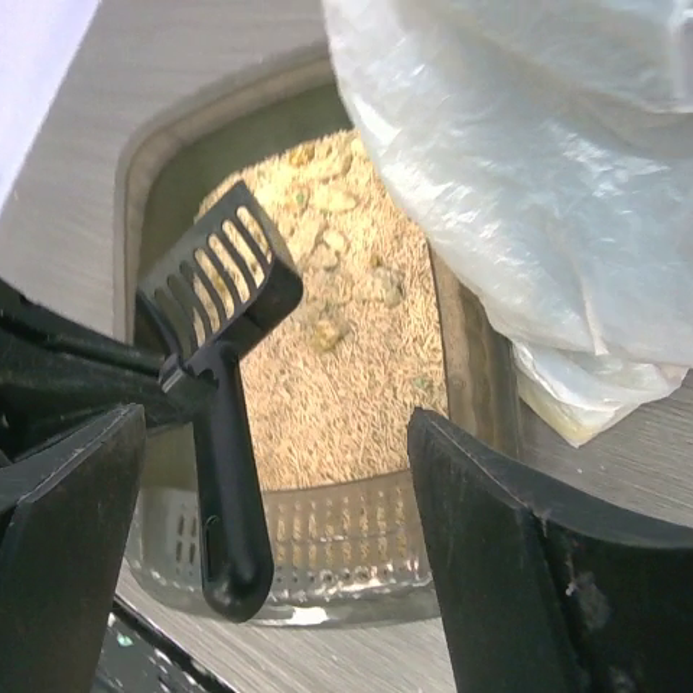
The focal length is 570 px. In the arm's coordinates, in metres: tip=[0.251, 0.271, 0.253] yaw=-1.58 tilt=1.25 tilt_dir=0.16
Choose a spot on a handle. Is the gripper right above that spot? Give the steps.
Handle: pixel (238, 566)
Going straight down, the gripper lands at: (455, 494)
Gap right in the image ≈ -0.018 m
Gap up in the image ≈ -0.036 m
Image right, in the arm's axes = (cos(yaw), sin(yaw)) = (cos(-1.58), sin(-1.58)) = (-0.009, -1.000)
Image up, in the arm's axes = (-sin(yaw), cos(yaw)) = (1.000, -0.009)
Move = gap right × image right + gap up × image up = -0.018 × (-0.009, -1.000) + (-0.036) × (1.000, -0.009) = (-0.036, 0.018) m
Goal = tip + move = (0.251, 0.271) + (-0.036, 0.018) = (0.215, 0.289) m
Distance to move = √((-0.036)² + 0.018²) = 0.040 m
Lined up (within 0.02 m)? 0.040 ≥ 0.02, so no
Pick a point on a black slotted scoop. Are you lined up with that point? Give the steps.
Black slotted scoop: pixel (225, 285)
Going straight down, the gripper lands at: (455, 494)
Gap right in the image ≈ -0.080 m
Gap up in the image ≈ 0.099 m
Image right, in the arm's axes = (cos(yaw), sin(yaw)) = (cos(-1.58), sin(-1.58)) = (-0.009, -1.000)
Image up, in the arm's axes = (-sin(yaw), cos(yaw)) = (1.000, -0.009)
Move = gap right × image right + gap up × image up = -0.080 × (-0.009, -1.000) + 0.099 × (1.000, -0.009) = (0.100, 0.079) m
Goal = tip + move = (0.251, 0.271) + (0.100, 0.079) = (0.351, 0.350) m
Distance to move = √(0.100² + 0.079²) = 0.127 m
Lined up (within 0.02 m)? 0.127 ≥ 0.02, so no
